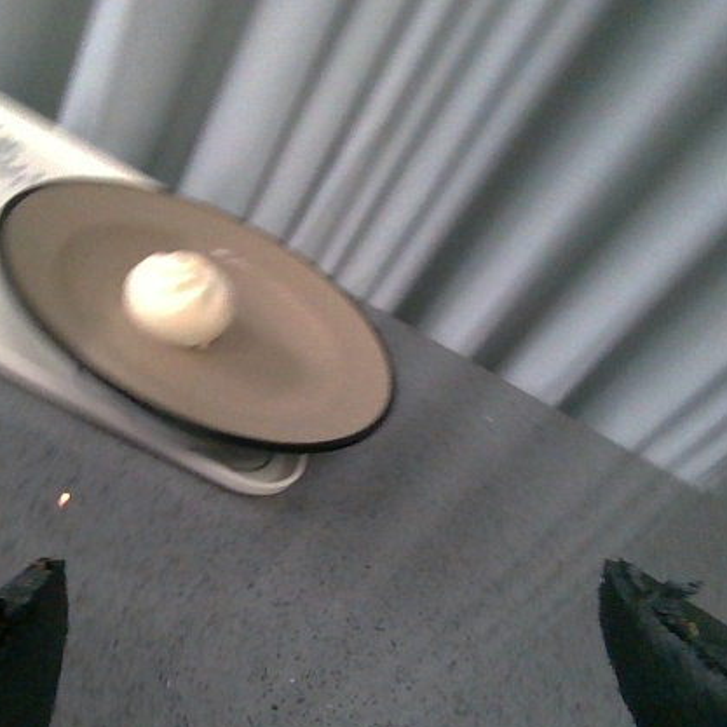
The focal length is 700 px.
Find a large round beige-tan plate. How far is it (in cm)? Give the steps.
Location: (295, 377)
Endpoints: (1, 212), (383, 414)
Size in the image = √((383 − 1)² + (414 − 212)²) = 432 px
Real size ≈ 22.9 cm
Depth = focal length × real size / size in the image = 700 × 22.9 / 432 = 37.1 cm
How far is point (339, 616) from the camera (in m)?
0.32
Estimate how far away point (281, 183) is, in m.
0.56
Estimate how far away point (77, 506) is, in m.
0.30
